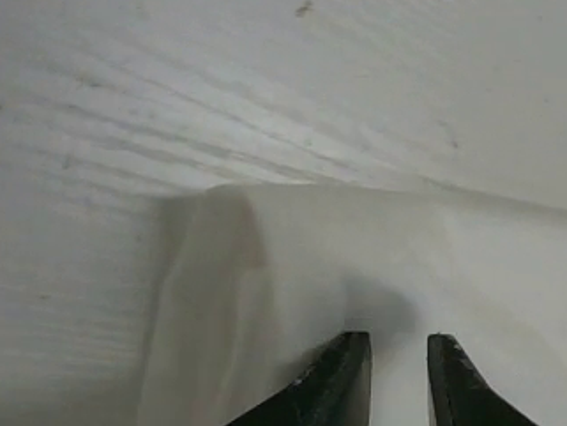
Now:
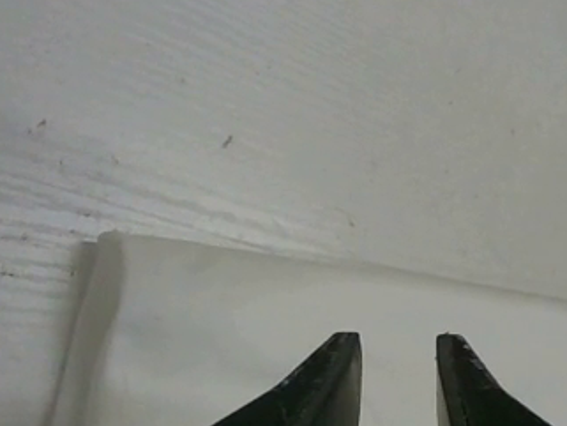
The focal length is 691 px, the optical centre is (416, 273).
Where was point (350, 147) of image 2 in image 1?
[466, 41]
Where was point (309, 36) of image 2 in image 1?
out of view
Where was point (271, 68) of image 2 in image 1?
out of view
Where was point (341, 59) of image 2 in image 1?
out of view
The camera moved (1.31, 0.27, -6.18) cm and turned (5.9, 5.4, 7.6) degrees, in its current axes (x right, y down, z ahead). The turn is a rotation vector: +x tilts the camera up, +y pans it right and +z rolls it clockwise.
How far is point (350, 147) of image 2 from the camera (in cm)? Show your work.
Match in image 1: (466, 41)
Lens distortion: small
Corrected for the turn = (466, 41) rotated by (-5.9, -5.4, -7.6) degrees = (375, 118)
Parallax in y = 118 − 147 = -29 px
Pixels from centre = 118 − 273 = -155 px
Depth = (focal length × move down − pixels from centre × move ahead) ÷ parallax = (691 × 0.27 − (-155) × (-6.18)) ÷ (-29) = (186.57 − 957.9) ÷ (-29) = -771.33 ÷ (-29) = 26.6 cm
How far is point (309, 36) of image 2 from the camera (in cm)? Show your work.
Match in image 1: out of view, so can't triangulate
Estimated depth ≈ 25.1 cm
